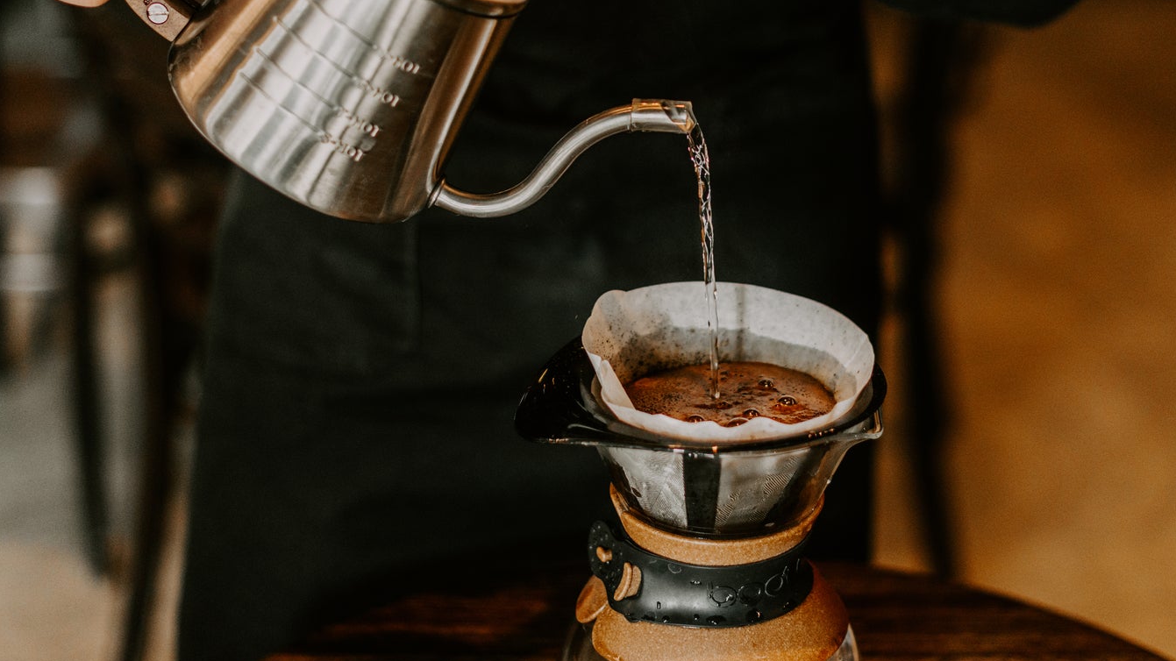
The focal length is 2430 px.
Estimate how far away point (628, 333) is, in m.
1.06
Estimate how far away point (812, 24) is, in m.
1.34
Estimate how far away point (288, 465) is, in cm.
132.7
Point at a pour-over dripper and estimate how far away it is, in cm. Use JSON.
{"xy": [696, 467], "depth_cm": 96.4}
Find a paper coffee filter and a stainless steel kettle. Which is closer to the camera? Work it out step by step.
Paper coffee filter: pixel (742, 337), depth ≈ 108.1 cm
Stainless steel kettle: pixel (358, 43), depth ≈ 97.4 cm
Depths: 97.4 < 108.1
Answer: stainless steel kettle
